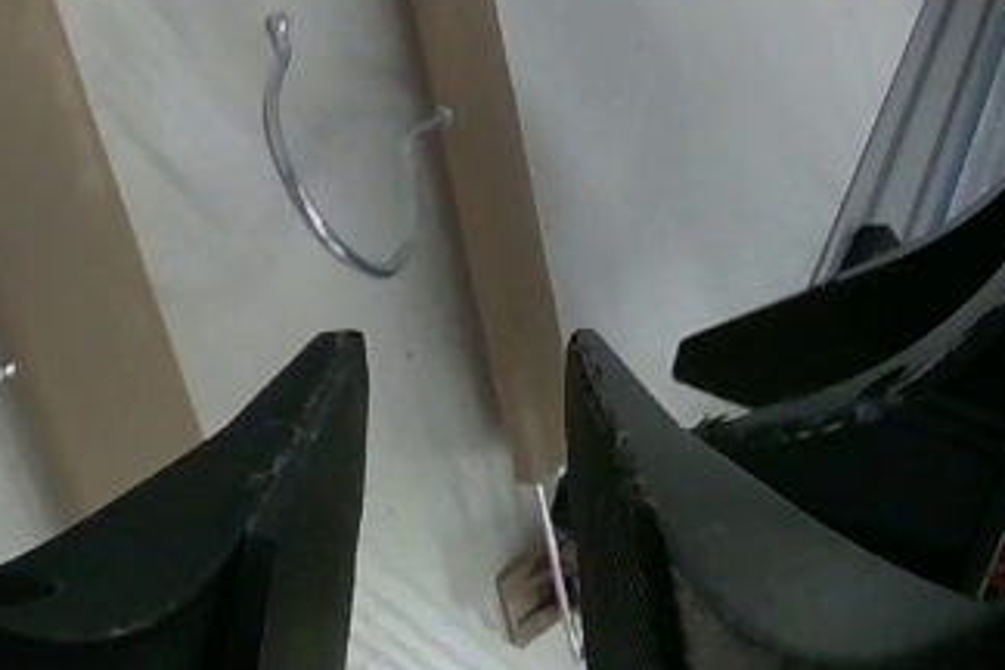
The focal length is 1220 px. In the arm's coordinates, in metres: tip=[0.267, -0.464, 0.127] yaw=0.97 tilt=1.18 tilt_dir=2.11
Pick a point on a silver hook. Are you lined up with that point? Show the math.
Silver hook: pixel (339, 249)
Where the gripper would land if lowered vertically: (82, 362)
Offset right in the image ≈ 0.060 m
Offset up in the image ≈ 0.024 m
Image right, in the arm's axes = (cos(yaw), sin(yaw)) = (cos(0.97), sin(0.97)) = (0.565, 0.825)
Image up, in the arm's axes = (-sin(yaw), cos(yaw)) = (-0.825, 0.565)
Move = offset right * image right + offset up * image up = 0.060 * (0.565, 0.825) + 0.024 * (-0.825, 0.565) = (0.014, 0.063) m
Target = tip + move = (0.267, -0.464) + (0.014, 0.063) = (0.281, -0.401) m
Length of the move = sqrt(0.014^2 + 0.063^2) = 0.065 m
Lined up (within 0.02 m)? 0.065 >= 0.02, so no
